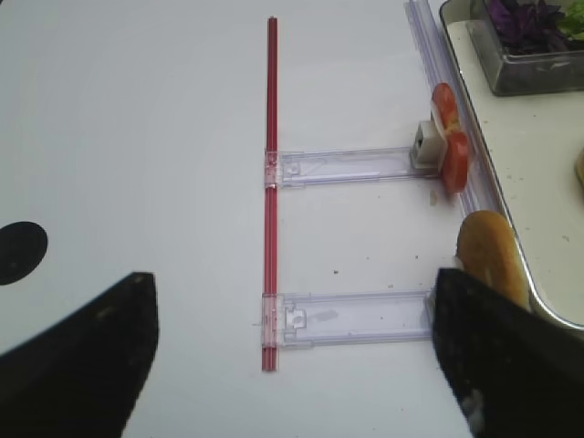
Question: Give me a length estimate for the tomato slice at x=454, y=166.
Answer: 4.8 cm

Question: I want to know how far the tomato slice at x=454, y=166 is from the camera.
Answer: 33.8 cm

